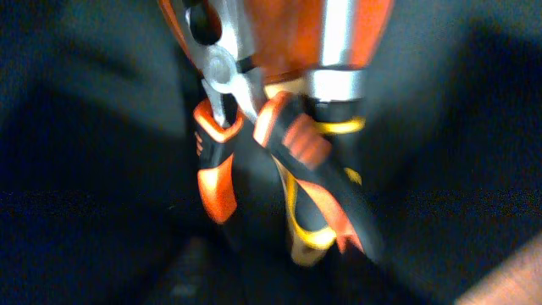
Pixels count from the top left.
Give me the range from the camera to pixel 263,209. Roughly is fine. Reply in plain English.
Looks like 18 cm.
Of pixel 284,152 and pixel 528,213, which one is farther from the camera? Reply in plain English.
Pixel 528,213 is further away.
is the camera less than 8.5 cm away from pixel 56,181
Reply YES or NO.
NO
